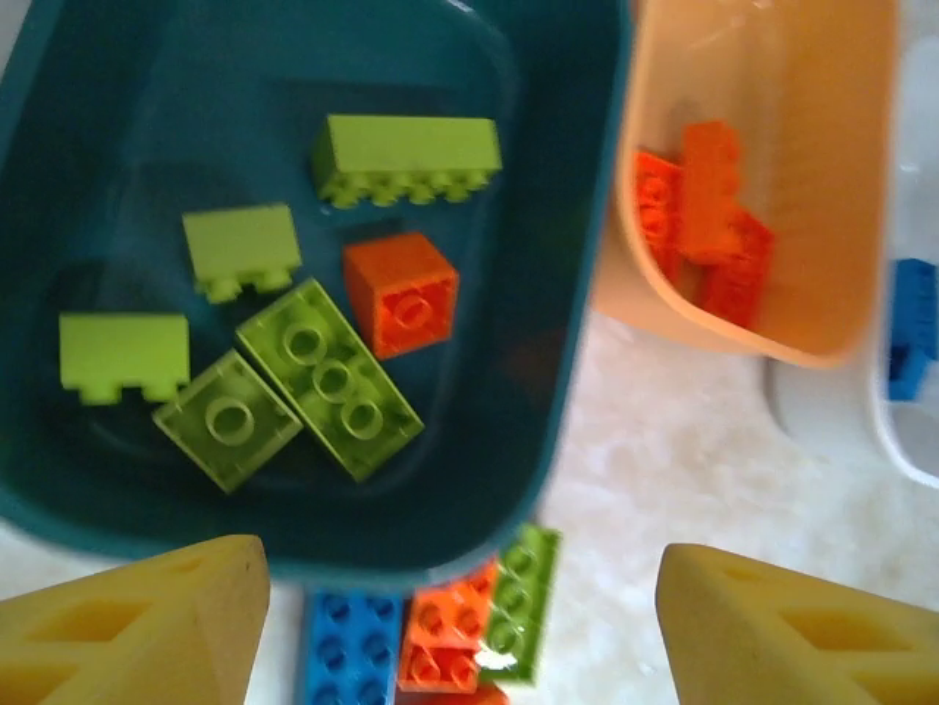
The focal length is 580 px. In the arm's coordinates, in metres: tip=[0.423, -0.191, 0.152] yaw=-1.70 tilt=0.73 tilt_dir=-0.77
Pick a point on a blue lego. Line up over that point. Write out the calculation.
Blue lego: pixel (349, 642)
Spot straight below the gripper: (296, 488)
Gap right in the picture ≈ 0.018 m
Gap up in the picture ≈ -0.052 m
Picture right, in the arm's axes = (cos(yaw), sin(yaw)) = (cos(-1.70), sin(-1.70)) = (-0.129, -0.992)
Picture up, in the arm's axes = (-sin(yaw), cos(yaw)) = (0.992, -0.129)
Move = gap right · picture right + gap up · picture up = 0.018 · (-0.129, -0.992) + (-0.052) · (0.992, -0.129) = (-0.054, -0.011) m
New position = tip + move = (0.423, -0.191) + (-0.054, -0.011) = (0.369, -0.202) m
Distance to move = √((-0.054)² + (-0.011)²) = 0.055 m
Lined up to begin with (within 0.02 m)? 0.055 ≥ 0.02, so no
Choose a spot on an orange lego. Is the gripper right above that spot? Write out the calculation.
Orange lego: pixel (402, 285)
Spot straight below the gripper: (296, 488)
Gap right in the picture ≈ 0.028 m
Gap up in the picture ≈ 0.070 m
Picture right, in the arm's axes = (cos(yaw), sin(yaw)) = (cos(-1.70), sin(-1.70)) = (-0.129, -0.992)
Picture up, in the arm's axes = (-sin(yaw), cos(yaw)) = (0.992, -0.129)
Move = gap right · picture right + gap up · picture up = 0.028 · (-0.129, -0.992) + 0.070 · (0.992, -0.129) = (0.066, -0.037) m
New position = tip + move = (0.423, -0.191) + (0.066, -0.037) = (0.489, -0.228) m
Distance to move = √(0.066² + (-0.037)²) = 0.076 m
Lined up (within 0.02 m)? 0.076 ≥ 0.02, so no
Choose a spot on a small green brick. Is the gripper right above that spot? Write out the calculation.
Small green brick: pixel (301, 341)
Spot straight below the gripper: (296, 488)
Gap right in the picture ≈ -0.004 m
Gap up in the picture ≈ 0.051 m
Picture right, in the arm's axes = (cos(yaw), sin(yaw)) = (cos(-1.70), sin(-1.70)) = (-0.129, -0.992)
Picture up, in the arm's axes = (-sin(yaw), cos(yaw)) = (0.992, -0.129)
Move = gap right · picture right + gap up · picture up = -0.004 · (-0.129, -0.992) + 0.051 · (0.992, -0.129) = (0.051, -0.003) m
New position = tip + move = (0.423, -0.191) + (0.051, -0.003) = (0.474, -0.194) m
Distance to move = √(0.051² + (-0.003)²) = 0.051 m
Lined up (within 0.02 m)? 0.051 ≥ 0.02, so no
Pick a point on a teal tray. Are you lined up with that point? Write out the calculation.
Teal tray: pixel (151, 110)
Spot straight below the gripper: (296, 488)
Gap right in the picture ≈ -0.053 m
Gap up in the picture ≈ 0.129 m
Picture right, in the arm's axes = (cos(yaw), sin(yaw)) = (cos(-1.70), sin(-1.70)) = (-0.129, -0.992)
Picture up, in the arm's axes = (-sin(yaw), cos(yaw)) = (0.992, -0.129)
Move = gap right · picture right + gap up · picture up = -0.053 · (-0.129, -0.992) + 0.129 · (0.992, -0.129) = (0.135, 0.036) m
New position = tip + move = (0.423, -0.191) + (0.135, 0.036) = (0.558, -0.155) m
Distance to move = √(0.135² + 0.036²) = 0.140 m
Lined up (within 0.02 m)? 0.140 ≥ 0.02, so no
